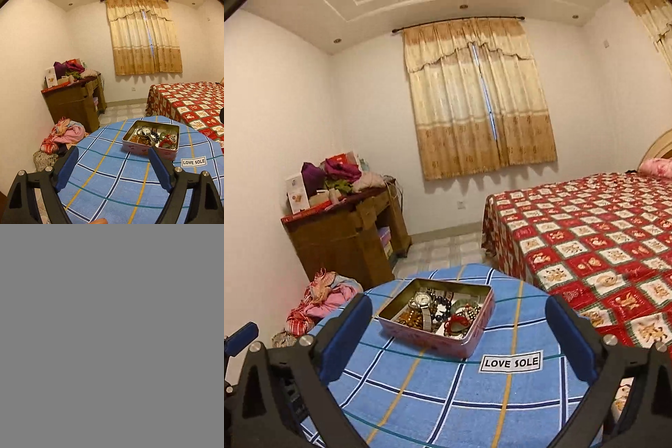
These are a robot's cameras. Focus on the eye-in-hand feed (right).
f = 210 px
The jewelry tin at pixel 428,336 is how far from the camera? Answer: 12.5 inches
Pixel 320,224 is how far from the camera? Answer: 47.5 inches
Pixel 547,138 is how far from the camera? Answer: 79.8 inches
Pixel 356,381 is how far from the camera? Answer: 10.5 inches
Pixel 382,382 is how far from the camera? Answer: 10.5 inches
